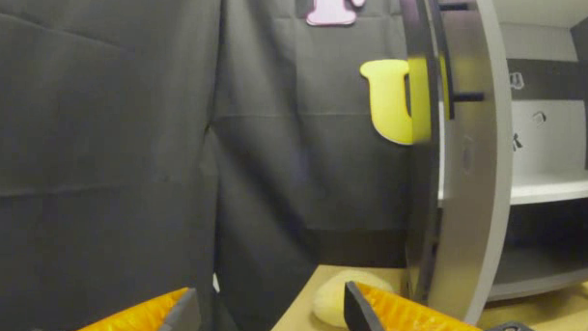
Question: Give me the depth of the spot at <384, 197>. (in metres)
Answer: about 0.886 metres

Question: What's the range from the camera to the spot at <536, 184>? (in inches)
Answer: about 18.6 inches

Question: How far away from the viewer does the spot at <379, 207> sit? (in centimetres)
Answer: about 89.1 centimetres

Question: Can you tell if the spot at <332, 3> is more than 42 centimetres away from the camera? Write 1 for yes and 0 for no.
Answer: 1

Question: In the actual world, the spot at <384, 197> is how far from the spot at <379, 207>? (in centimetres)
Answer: about 3.9 centimetres

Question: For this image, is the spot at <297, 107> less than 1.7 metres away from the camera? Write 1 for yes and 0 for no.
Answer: 1

